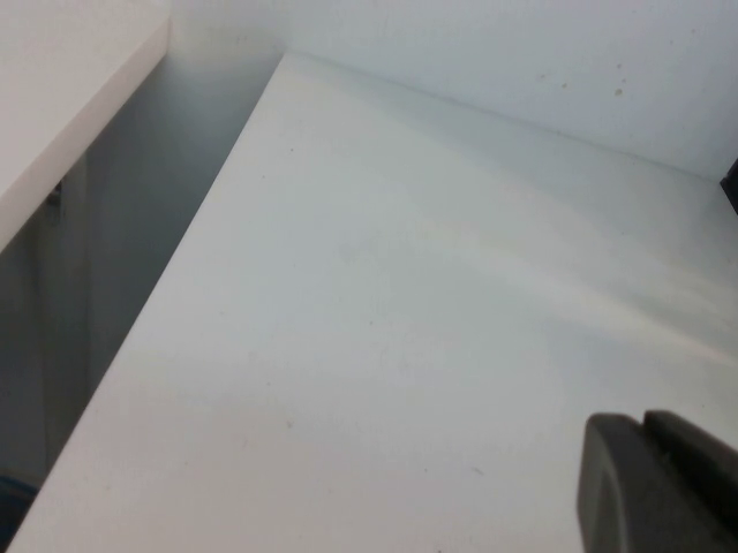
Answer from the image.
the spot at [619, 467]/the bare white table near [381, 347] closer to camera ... spot at [619, 467]
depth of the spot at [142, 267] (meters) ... 0.765
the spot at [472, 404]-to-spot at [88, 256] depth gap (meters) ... 0.431
